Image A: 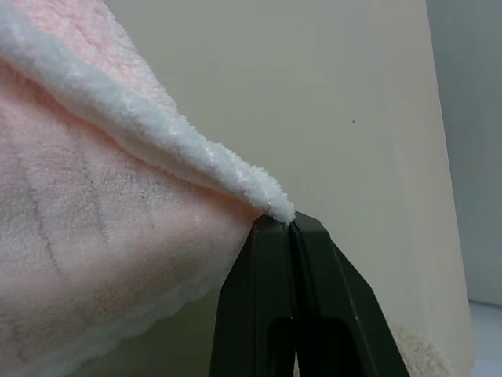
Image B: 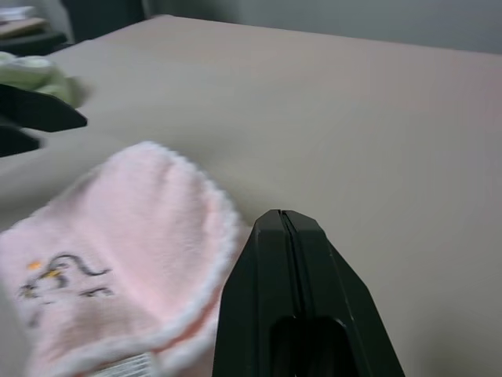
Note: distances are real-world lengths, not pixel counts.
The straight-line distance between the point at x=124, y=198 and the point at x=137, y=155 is 29 millimetres.
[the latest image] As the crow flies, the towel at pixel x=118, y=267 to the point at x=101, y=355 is 58 millimetres.
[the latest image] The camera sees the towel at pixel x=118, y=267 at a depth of 180 millimetres.
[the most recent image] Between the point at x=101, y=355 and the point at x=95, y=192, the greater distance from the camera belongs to the point at x=95, y=192.
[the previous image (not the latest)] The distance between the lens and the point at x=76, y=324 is 72 millimetres.
